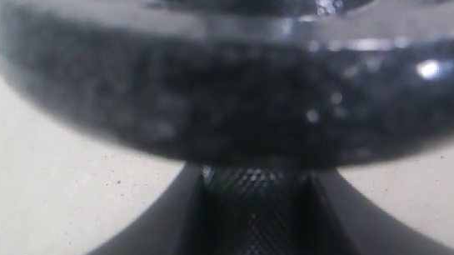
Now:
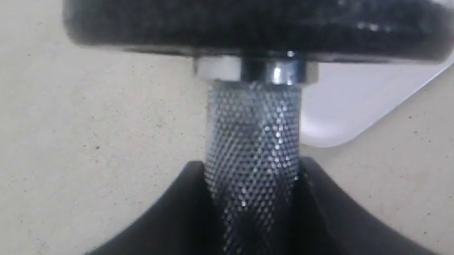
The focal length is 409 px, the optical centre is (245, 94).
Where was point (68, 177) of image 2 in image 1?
[94, 218]
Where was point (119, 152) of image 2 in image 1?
[132, 181]
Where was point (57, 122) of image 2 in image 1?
[69, 171]
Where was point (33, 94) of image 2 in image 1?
[41, 152]
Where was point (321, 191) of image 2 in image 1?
on the gripper
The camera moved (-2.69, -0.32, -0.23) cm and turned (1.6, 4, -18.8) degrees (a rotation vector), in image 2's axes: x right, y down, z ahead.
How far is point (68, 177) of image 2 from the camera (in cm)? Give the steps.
Same point in image 1: (94, 218)
Lens distortion: small
Corrected for the turn = (94, 218) rotated by (-1.6, -4, 18.8) degrees = (24, 172)
Shift in x = 24 − 68 = -44 px
Pixels from centre = 24 − 245 = -221 px
Depth = (focal length × move right − pixels from centre × move ahead) / shift = (409 × (-2.69) − (-221) × (-0.23)) / (-44) = (-1100.21 − 50.83) / (-44) = -1151.04 / (-44) = 26.2 cm
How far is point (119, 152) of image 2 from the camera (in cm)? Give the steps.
Same point in image 1: (132, 181)
Lens distortion: small
Corrected for the turn = (132, 181) rotated by (-1.6, -4, 18.8) degrees = (76, 148)
Shift in x = 76 − 119 = -43 px
Pixels from centre = 76 − 245 = -169 px
Depth = (focal length × move right − pixels from centre × move ahead) / shift = (409 × (-2.69) − (-169) × (-0.23)) / (-43) = (-1100.21 − 38.87) / (-43) = -1139.08 / (-43) = 26.5 cm
